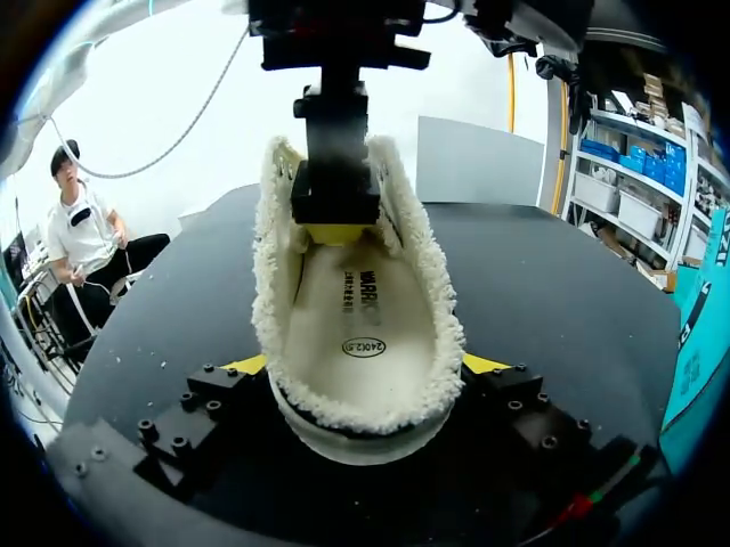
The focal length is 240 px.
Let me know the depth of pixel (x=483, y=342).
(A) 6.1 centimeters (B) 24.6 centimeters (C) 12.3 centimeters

C

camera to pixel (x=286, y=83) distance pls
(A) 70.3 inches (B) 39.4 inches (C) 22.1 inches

B

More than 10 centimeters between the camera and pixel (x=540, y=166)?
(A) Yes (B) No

A

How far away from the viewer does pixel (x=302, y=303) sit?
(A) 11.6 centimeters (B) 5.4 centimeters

A

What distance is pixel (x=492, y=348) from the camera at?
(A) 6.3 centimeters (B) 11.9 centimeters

B

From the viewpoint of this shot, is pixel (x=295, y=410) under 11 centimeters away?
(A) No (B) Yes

B

